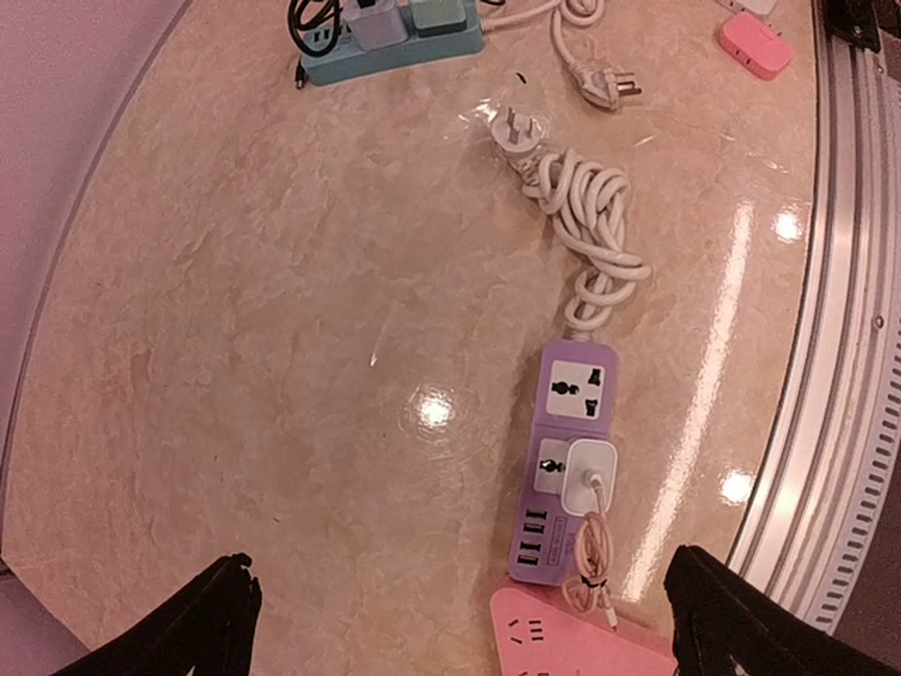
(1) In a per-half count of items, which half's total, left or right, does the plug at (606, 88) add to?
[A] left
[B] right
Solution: B
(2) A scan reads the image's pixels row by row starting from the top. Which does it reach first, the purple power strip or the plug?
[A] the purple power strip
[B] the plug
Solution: B
